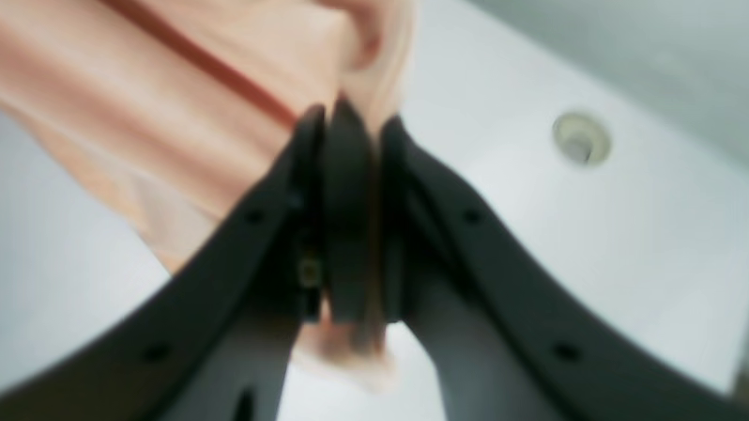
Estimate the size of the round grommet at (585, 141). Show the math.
Actual size ~ 6.6 cm
Edge pixels: (560, 116), (604, 160)
Size in pixels = sqrt((604 - 560)**2 + (160 - 116)**2) = 62 px
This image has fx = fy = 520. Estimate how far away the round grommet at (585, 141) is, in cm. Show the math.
Distance = focal length * actual size / size in pixels = 520 * 6.6 / 62 = 55.4 cm
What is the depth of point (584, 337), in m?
0.060
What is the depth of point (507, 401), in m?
0.062
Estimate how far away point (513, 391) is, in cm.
6.0
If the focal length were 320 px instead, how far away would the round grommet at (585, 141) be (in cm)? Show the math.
Distance = focal length * actual size / size in pixels = 320 * 6.6 / 62 = 34.1 cm
